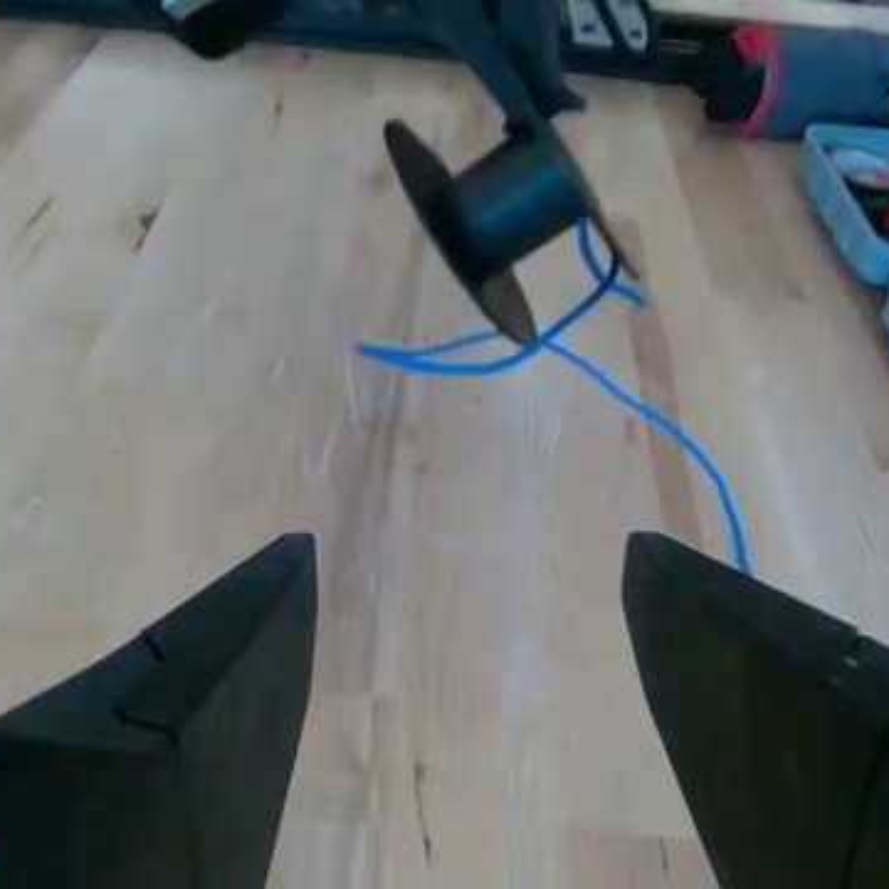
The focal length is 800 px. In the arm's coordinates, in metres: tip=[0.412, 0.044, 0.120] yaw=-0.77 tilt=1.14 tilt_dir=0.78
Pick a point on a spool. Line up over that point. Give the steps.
Spool: pixel (495, 211)
Going straight down, the gripper lands at: (410, 871)
Offset right in the picture: about 0.012 m
Offset up in the picture: about 0.105 m
Picture right, in the arm's axes = (cos(yaw), sin(yaw)) = (cos(-0.77), sin(-0.77)) = (0.718, -0.696)
Picture up, in the arm's axes = (-sin(yaw), cos(yaw)) = (0.696, 0.718)
Move = offset right * picture right + offset up * picture up = 0.012 * (0.718, -0.696) + 0.105 * (0.696, 0.718) = (0.082, 0.067) m
Goal = tip + move = (0.412, 0.044) + (0.082, 0.067) = (0.494, 0.111) m
Distance to move = sqrt(0.082^2 + 0.067^2) = 0.106 m
Already lined up (within 0.02 m)? 0.106 >= 0.02, so no
